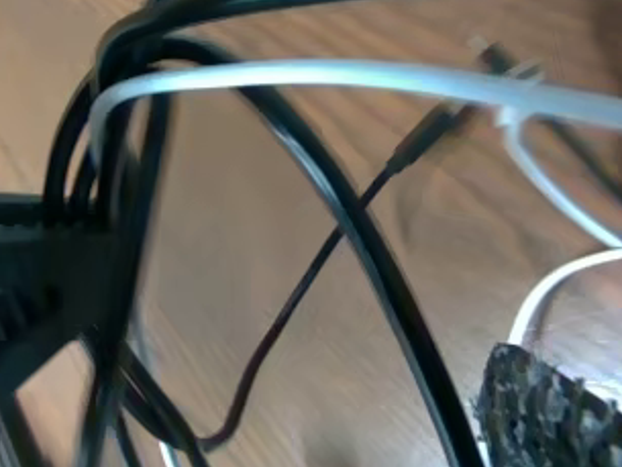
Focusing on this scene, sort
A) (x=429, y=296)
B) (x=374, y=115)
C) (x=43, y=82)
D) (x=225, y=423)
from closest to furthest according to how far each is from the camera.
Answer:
(x=429, y=296), (x=374, y=115), (x=225, y=423), (x=43, y=82)

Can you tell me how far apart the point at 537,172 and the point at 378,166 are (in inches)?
2.99

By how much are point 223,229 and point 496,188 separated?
6.99 inches

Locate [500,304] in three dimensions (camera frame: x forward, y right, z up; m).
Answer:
(0.268, 0.071, -0.027)

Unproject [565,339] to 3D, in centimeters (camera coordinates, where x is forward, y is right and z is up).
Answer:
(25.0, 8.8, -3.7)

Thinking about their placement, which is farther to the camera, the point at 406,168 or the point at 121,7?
the point at 121,7

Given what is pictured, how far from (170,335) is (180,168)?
0.363 feet

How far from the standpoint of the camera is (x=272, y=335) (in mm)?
362

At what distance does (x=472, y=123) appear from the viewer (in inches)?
10.91

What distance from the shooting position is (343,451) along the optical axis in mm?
323

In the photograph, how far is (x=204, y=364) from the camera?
0.405 metres

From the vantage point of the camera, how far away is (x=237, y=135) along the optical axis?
0.387 metres

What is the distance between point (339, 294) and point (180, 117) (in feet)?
0.592

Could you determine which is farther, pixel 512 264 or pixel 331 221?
pixel 331 221

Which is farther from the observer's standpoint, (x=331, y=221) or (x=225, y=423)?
(x=225, y=423)

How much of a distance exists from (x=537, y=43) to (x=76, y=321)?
202 mm

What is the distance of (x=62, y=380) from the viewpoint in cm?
55.5

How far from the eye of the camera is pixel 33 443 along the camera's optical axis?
597mm

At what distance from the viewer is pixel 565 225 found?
0.250m

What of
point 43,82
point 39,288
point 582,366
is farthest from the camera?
point 43,82

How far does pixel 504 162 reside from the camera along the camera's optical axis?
0.267 metres

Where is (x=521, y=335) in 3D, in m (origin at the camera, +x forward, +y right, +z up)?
(0.262, 0.076, -0.037)

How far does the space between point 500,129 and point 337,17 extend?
11.0cm
